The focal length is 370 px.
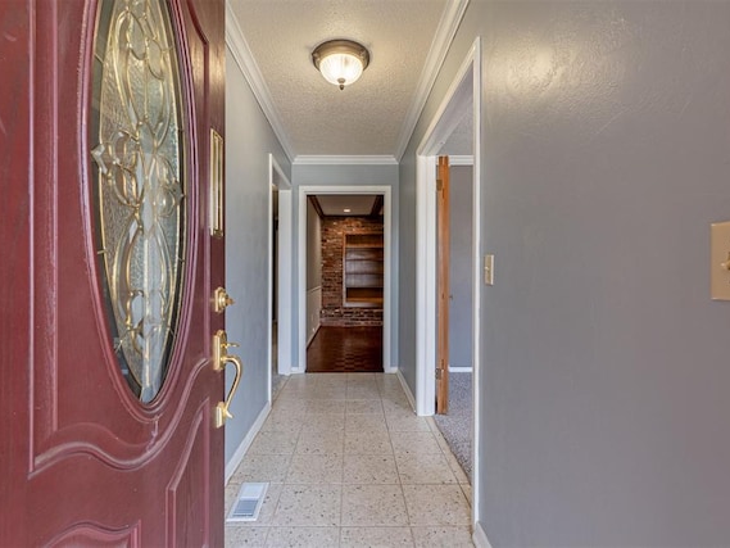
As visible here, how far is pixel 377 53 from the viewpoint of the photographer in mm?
2194

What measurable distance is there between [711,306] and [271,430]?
266cm

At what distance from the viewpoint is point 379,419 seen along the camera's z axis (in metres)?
2.90

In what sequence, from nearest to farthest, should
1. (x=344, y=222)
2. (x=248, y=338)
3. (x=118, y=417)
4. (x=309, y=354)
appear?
1. (x=118, y=417)
2. (x=248, y=338)
3. (x=309, y=354)
4. (x=344, y=222)

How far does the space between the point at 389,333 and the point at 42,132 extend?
3865mm

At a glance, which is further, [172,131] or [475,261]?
[475,261]

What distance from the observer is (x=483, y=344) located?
153cm

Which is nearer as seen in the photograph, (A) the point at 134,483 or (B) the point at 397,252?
(A) the point at 134,483

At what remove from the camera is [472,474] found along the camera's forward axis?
161 cm

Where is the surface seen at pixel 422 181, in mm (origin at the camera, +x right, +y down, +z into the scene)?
(454, -724, 2936)

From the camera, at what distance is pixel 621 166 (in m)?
0.76

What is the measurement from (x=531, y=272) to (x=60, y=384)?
1.11m

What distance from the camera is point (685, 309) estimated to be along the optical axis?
2.04 feet

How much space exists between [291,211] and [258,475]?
8.91 feet

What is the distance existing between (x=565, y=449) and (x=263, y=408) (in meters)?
2.39

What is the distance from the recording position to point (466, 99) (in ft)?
6.43

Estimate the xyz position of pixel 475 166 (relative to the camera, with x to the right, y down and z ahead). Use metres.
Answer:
(0.47, -0.46, 1.60)

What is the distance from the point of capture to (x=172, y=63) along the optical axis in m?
0.80

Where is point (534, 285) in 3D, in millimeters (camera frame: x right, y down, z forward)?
(505, 35, 1116)

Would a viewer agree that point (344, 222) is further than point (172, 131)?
Yes

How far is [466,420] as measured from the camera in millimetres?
2870

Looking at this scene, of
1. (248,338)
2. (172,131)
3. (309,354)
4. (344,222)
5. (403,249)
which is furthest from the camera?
(344,222)

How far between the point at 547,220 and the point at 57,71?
3.51ft
